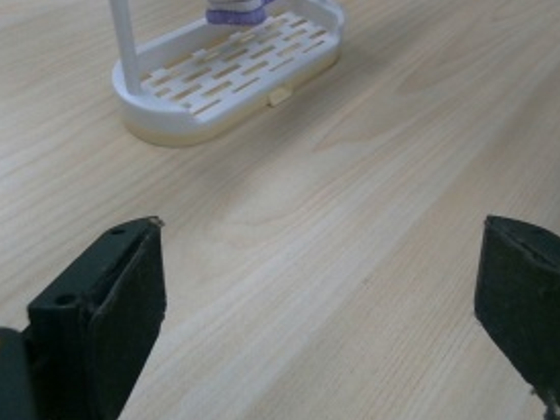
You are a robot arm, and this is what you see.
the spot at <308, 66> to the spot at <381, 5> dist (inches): 5
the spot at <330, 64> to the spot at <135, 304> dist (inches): 10
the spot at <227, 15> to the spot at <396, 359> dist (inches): 6
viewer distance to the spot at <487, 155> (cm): 26
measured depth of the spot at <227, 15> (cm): 18
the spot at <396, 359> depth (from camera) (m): 0.18
